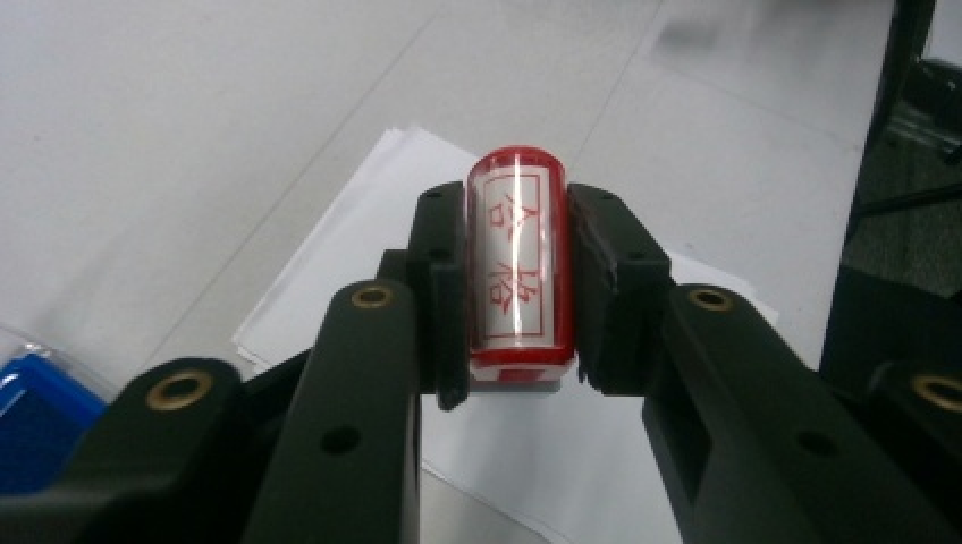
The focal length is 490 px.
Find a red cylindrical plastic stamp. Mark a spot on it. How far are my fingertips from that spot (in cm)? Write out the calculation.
Where the fingertips would meet: at (502, 250), depth ≈ 10.8 cm
Red cylindrical plastic stamp: at (518, 252), depth ≈ 10.1 cm
Ahead = object depth - fingertip depth = 10.1 - 10.8 = -0.7 cm
Right of the fingertips ≈ 0.3 cm
Down from the fingertips ≈ 0.1 cm
Total distance = sqrt(ahead^2 + right^2 + down^2) = sqrt((-0.7)^2 + 0.3^2 + 0.1^2) = 0.8 cm
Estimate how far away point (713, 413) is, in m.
0.063
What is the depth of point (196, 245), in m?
0.177
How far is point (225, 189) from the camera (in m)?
0.187
